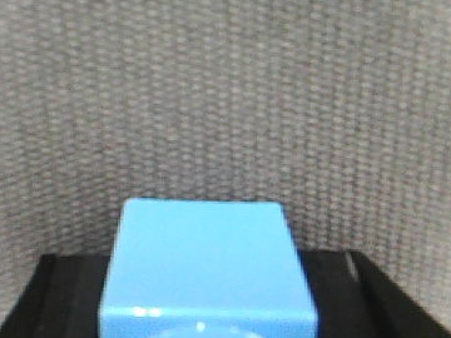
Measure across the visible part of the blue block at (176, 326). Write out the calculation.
Real span ≈ 2.7 cm
Endpoints: (100, 326), (316, 326)
Apparent span = 316 − 100 = 216 px
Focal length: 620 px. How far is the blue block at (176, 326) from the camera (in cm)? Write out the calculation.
Distance = focal length × real span ÷ apparent span = 620 × 2.7 ÷ 216 = 7.8 cm
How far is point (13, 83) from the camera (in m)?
0.121
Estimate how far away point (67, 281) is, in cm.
9.9
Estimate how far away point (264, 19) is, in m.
0.116
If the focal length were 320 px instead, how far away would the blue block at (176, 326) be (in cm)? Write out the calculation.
Distance = focal length × real span ÷ apparent span = 320 × 2.7 ÷ 216 = 4.0 cm
